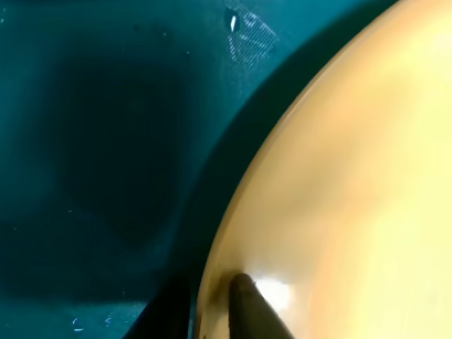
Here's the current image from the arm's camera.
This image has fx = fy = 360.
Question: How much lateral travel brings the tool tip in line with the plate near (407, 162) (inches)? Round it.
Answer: Roughly 2 in right.

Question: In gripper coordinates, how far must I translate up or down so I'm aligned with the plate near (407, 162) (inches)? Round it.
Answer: It's 1 in up.

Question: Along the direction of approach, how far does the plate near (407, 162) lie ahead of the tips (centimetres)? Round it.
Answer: 2 cm or so.

